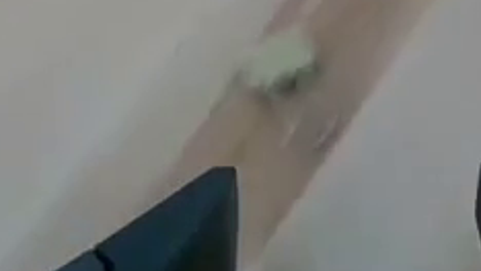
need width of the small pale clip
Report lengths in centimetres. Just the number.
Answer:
1.8
